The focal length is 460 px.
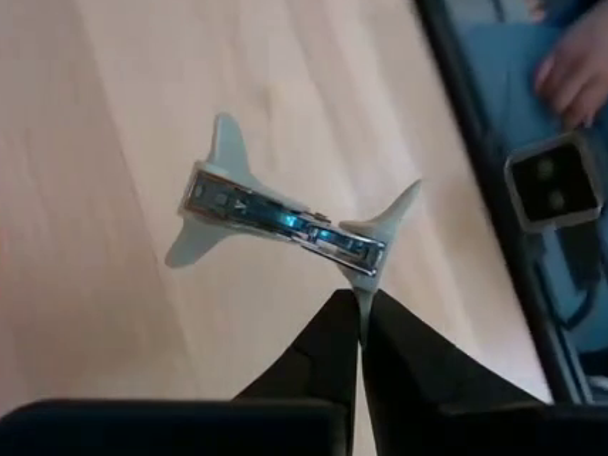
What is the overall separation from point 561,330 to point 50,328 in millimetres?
264

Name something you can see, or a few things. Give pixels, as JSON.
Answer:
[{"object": "grey stapler remover", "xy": [287, 228]}]

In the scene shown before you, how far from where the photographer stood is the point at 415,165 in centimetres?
24.6

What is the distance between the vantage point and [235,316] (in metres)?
0.177

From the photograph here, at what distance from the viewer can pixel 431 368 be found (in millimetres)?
67

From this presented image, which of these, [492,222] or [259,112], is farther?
[492,222]

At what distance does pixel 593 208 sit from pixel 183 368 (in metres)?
0.223

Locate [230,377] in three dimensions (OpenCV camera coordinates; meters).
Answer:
(-0.027, 0.055, 0.171)

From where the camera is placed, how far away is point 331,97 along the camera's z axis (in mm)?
227

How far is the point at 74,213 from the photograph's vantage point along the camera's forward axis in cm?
15.7

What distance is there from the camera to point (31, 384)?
0.140 m

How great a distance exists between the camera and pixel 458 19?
0.287 meters

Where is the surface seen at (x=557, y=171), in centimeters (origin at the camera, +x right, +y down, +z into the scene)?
(14.1, -3.2, 25.3)

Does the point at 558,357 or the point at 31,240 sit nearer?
the point at 31,240

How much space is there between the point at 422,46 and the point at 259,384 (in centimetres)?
25.8

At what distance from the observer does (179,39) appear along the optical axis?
0.630ft

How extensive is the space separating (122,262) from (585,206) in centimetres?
23.4
